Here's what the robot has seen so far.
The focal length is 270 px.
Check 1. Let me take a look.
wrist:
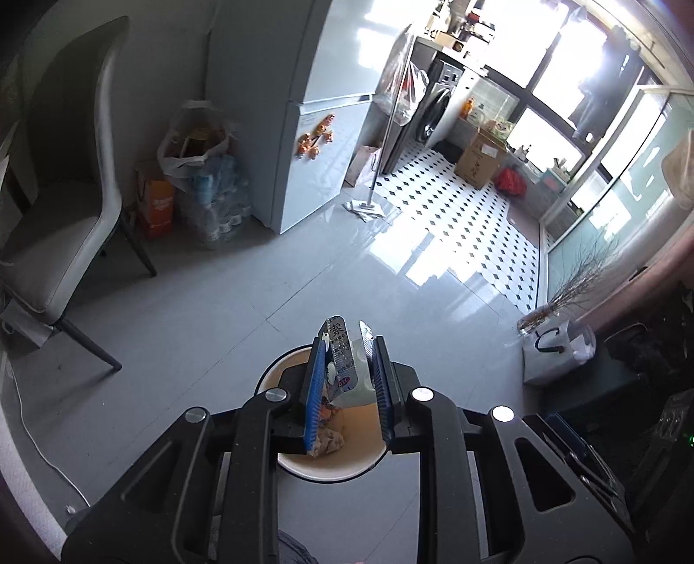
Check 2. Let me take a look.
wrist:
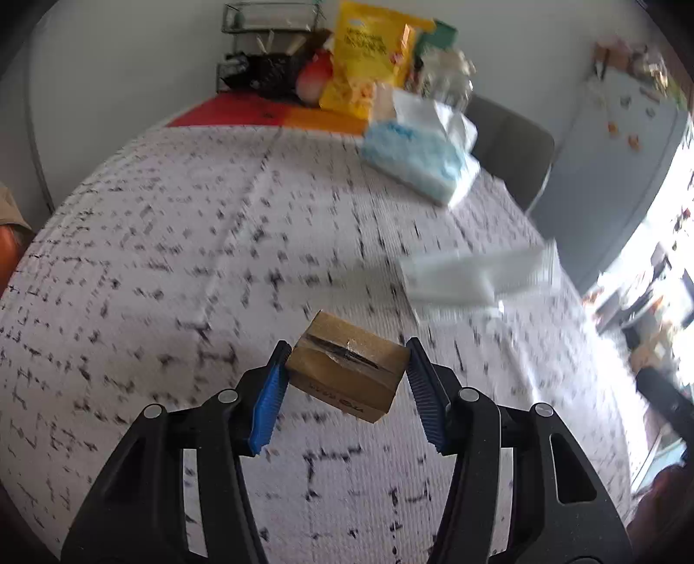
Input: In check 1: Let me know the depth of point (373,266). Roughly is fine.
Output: It's about 116 cm away.
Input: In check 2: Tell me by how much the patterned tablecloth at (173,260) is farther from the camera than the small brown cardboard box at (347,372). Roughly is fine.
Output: Estimated 7 cm.
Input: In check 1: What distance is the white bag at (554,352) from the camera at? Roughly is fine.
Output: It's roughly 87 cm from the lens.
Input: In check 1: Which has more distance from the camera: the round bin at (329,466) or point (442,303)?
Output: That's point (442,303).
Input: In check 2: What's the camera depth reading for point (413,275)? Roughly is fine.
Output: The camera is 18 cm from point (413,275).
